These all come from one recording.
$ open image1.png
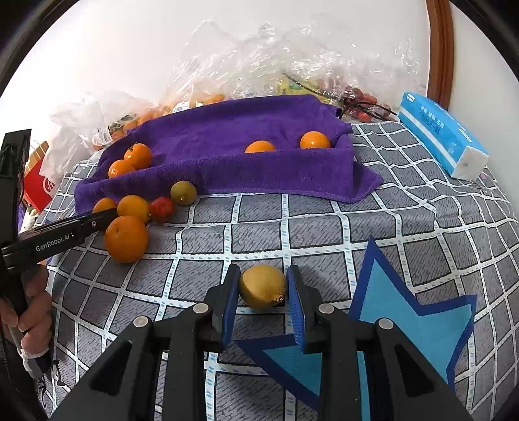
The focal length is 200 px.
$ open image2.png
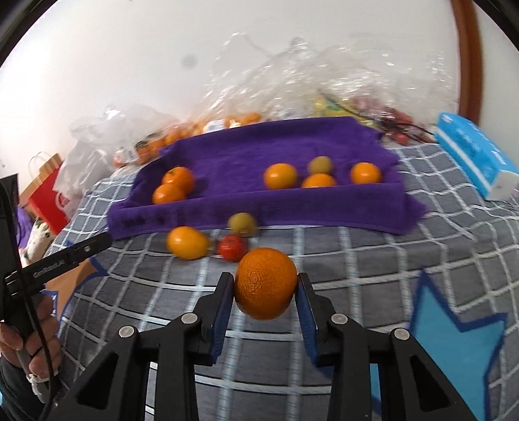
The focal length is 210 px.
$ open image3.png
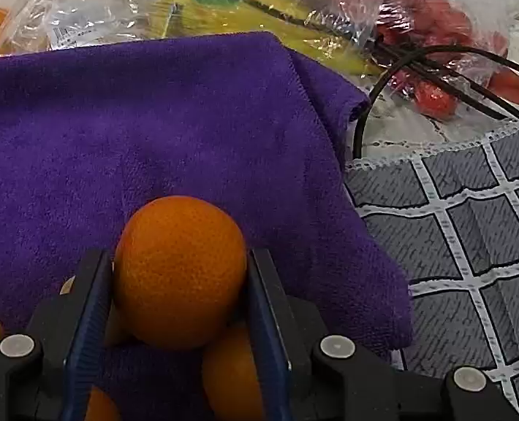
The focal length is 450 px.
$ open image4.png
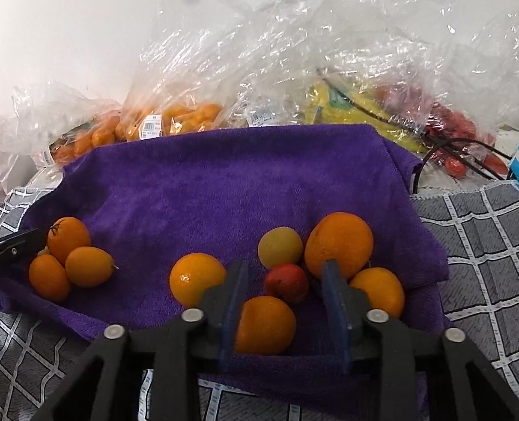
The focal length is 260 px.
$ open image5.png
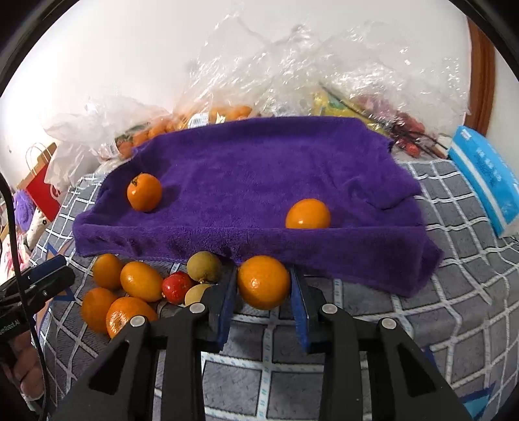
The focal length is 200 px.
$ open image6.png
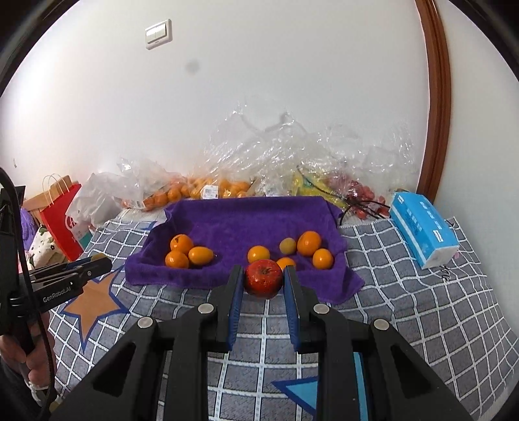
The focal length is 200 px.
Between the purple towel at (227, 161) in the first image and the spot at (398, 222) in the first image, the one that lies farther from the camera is the purple towel at (227, 161) in the first image.
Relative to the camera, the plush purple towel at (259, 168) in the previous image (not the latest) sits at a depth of 22.8 centimeters.
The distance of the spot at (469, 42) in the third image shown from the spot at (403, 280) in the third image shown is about 18.4 centimeters.
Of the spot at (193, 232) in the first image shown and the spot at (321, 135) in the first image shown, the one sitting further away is the spot at (321, 135) in the first image shown.
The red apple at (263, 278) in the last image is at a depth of 10.5 centimeters.
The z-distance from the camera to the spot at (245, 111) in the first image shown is 30.6 centimeters.
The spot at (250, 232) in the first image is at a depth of 14.5 centimeters.
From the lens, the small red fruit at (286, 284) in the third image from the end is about 13.8 centimeters away.
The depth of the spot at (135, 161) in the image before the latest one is 22.4 centimeters.
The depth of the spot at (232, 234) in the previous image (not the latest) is 12.7 centimeters.
